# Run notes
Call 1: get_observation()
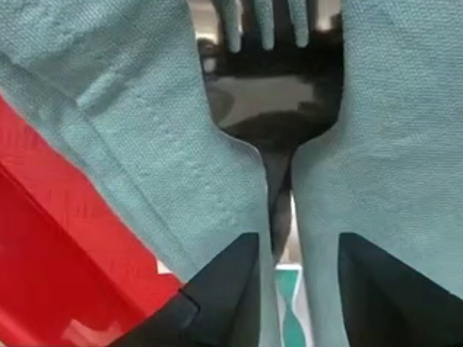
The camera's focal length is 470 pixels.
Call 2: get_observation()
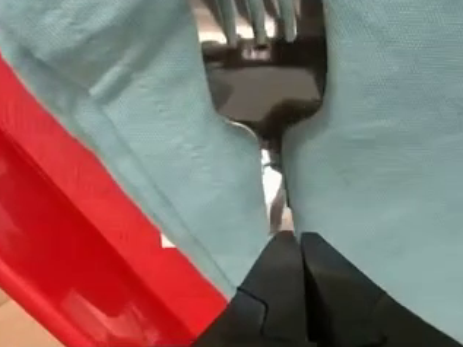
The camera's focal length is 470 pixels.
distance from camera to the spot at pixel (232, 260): 14.1 cm
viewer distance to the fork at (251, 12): 10.2 cm
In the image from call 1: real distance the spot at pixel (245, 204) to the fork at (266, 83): 3.1 cm
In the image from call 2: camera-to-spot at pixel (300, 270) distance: 8.4 cm
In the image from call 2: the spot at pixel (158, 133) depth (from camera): 12.3 cm
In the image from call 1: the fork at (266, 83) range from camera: 9.3 cm
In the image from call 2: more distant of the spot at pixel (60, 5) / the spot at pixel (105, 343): the spot at pixel (105, 343)
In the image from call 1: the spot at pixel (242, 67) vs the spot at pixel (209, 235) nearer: the spot at pixel (242, 67)
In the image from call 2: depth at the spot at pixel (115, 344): 14.7 cm
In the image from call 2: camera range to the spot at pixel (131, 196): 13.2 cm
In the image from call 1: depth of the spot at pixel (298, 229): 11.2 cm
